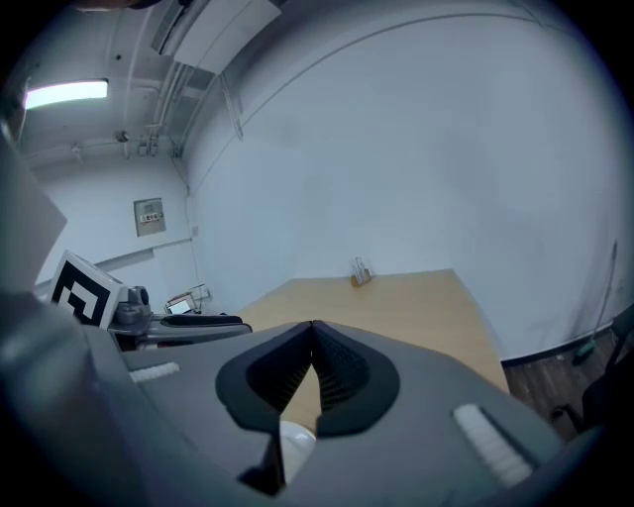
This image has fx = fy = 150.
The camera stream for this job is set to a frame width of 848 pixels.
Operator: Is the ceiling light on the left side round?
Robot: No, the ceiling light on the left is a long, straight strip.
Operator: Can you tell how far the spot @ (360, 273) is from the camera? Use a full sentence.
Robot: The z-distance from the camera to the spot @ (360, 273) is 655 millimetres.
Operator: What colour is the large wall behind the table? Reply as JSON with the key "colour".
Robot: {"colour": "white"}
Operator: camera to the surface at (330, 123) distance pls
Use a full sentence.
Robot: The camera is separated from the surface at (330, 123) by 628 millimetres.
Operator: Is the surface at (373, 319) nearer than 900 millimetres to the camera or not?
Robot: yes
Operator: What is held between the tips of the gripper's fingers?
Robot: Nothing is held between the fingertips.
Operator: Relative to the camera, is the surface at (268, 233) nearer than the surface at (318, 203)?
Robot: no
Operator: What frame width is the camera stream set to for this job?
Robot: The camera stream is set to a frame width of 848 pixels.
